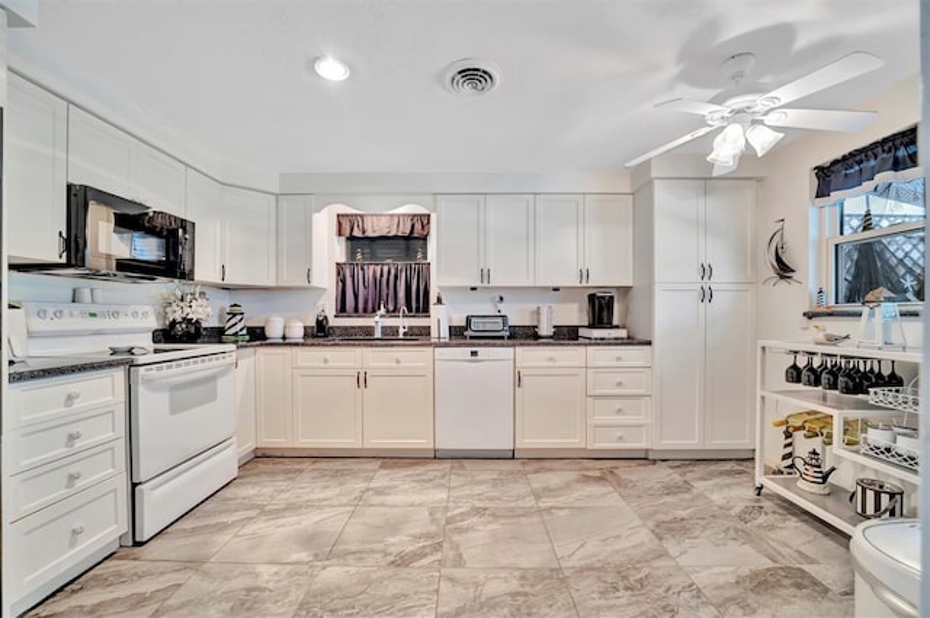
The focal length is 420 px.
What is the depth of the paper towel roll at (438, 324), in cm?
360.5
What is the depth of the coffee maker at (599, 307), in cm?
362.5
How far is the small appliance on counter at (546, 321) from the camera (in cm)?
363.9
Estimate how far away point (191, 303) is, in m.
3.094
